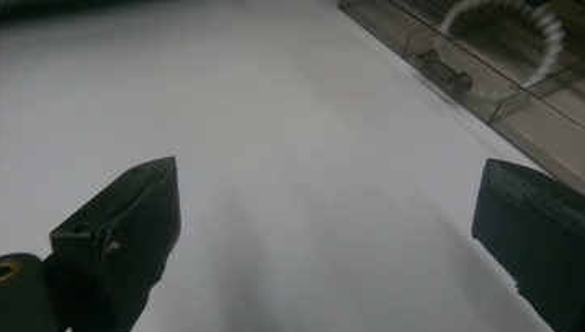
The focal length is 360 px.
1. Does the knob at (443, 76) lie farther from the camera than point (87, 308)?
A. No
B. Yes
B. Yes
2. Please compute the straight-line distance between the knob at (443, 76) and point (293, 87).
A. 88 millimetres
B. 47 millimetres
A. 88 millimetres
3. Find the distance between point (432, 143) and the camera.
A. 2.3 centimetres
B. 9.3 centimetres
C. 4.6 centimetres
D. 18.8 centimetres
D. 18.8 centimetres
